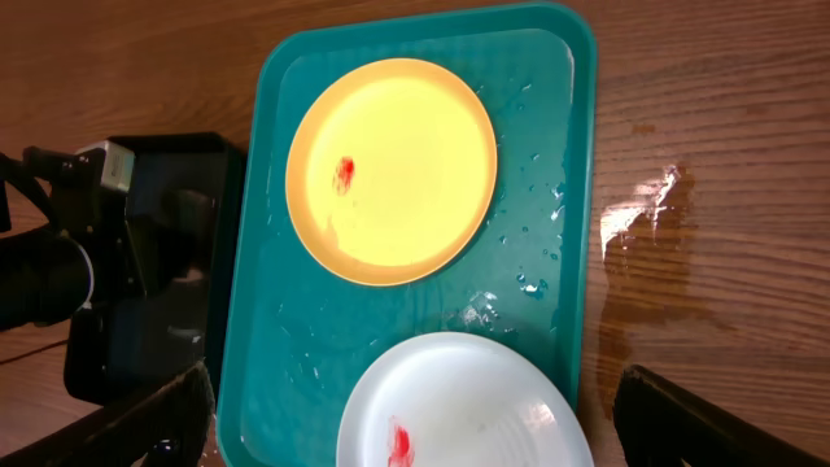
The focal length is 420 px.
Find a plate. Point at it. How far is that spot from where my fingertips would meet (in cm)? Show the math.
Where the fingertips would meet: pixel (410, 386), depth ≈ 9.5 cm
Plate: pixel (391, 169), depth ≈ 35.7 cm
Ahead = object depth - fingertip depth = 35.7 - 9.5 = 26.2 cm
Right of the fingertips ≈ -1.7 cm
Down from the fingertips ≈ -8.8 cm
Distance = √(ahead² + right² + down²) = √(26.2² + (-1.7)² + (-8.8)²) = 27.7 cm
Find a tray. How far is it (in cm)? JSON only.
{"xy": [315, 323], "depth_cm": 37.0}
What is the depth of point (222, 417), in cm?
37.6
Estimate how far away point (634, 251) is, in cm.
28.7
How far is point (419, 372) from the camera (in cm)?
32.0
